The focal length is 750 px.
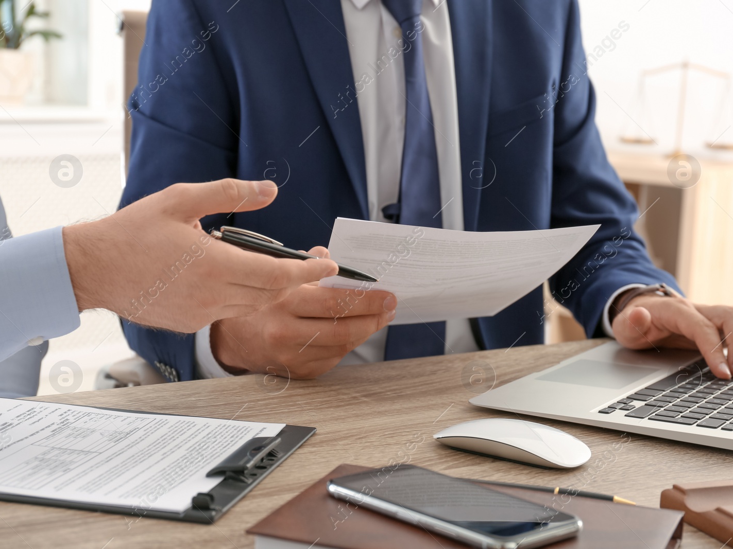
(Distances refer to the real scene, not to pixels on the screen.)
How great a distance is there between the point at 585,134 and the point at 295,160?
554 millimetres

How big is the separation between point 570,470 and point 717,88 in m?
2.68

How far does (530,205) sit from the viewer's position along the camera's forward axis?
4.18 ft

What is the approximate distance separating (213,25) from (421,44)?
12.9 inches

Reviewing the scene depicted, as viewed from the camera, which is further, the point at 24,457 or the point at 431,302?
the point at 431,302

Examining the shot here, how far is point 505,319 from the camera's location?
1.29 meters

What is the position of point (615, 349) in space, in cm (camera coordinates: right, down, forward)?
(36, 11, 107)

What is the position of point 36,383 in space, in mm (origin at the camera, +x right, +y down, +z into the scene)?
(-477, 157, 1094)

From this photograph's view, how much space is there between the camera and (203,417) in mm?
733

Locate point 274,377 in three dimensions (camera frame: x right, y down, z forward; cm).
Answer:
(-11, 12, 90)

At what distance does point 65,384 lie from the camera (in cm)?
329

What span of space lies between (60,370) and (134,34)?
6.71ft

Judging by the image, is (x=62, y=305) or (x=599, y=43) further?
(x=599, y=43)

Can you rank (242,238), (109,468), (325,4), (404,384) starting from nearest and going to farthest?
(109,468)
(242,238)
(404,384)
(325,4)

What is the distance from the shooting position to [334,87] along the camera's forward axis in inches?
45.5

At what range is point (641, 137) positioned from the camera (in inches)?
126

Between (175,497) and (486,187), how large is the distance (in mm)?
854

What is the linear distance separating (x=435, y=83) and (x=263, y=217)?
357 mm

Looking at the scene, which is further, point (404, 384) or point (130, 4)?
point (130, 4)

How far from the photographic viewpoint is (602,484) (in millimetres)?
615

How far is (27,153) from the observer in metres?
3.00

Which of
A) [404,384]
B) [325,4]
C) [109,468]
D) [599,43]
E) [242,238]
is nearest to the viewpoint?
[109,468]

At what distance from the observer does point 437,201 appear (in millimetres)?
1180
